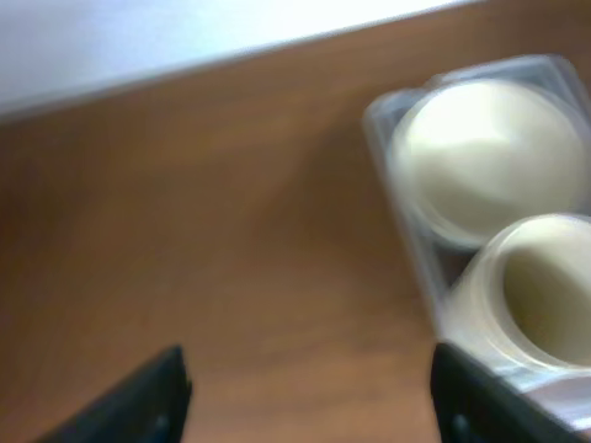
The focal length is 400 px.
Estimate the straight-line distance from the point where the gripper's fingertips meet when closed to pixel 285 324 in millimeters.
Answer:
357

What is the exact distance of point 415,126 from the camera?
1.295 feet

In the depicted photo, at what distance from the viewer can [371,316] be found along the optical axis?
16.88 inches

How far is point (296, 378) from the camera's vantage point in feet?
1.388

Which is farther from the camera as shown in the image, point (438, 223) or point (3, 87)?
point (3, 87)

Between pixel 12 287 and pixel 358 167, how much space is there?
46.1 centimetres

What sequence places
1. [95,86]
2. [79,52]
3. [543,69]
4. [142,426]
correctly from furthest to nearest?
[95,86] > [79,52] > [543,69] > [142,426]

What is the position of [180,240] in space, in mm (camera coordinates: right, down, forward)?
(-141, 24, 498)

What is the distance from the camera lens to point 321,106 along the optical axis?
0.522 metres

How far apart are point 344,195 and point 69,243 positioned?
1.169ft

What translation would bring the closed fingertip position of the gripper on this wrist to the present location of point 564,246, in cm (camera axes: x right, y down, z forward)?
(18.3, -1.6, 17.2)

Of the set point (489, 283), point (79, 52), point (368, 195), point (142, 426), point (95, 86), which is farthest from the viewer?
point (95, 86)

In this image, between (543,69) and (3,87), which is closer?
(543,69)

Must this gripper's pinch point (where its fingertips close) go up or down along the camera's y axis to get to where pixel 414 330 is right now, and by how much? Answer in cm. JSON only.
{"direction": "down", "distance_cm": 8.1}

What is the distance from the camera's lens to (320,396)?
0.413m

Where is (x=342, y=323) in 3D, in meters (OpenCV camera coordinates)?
(0.052, 0.110, 0.432)

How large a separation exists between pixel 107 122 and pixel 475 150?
49.0cm

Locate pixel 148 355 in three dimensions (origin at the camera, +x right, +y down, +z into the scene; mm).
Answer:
(-166, 152, 460)

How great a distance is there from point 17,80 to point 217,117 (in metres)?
0.265

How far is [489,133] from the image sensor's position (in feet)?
1.382

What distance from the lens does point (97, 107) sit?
23.13 inches

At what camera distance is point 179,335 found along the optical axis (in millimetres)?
461

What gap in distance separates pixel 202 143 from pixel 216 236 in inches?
5.25

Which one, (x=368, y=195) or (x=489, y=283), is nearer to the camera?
(x=489, y=283)

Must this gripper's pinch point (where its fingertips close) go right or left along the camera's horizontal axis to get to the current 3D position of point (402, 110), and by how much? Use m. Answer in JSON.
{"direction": "right", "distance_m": 0.103}

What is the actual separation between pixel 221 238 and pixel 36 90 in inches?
13.42

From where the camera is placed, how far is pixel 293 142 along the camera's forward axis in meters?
0.513
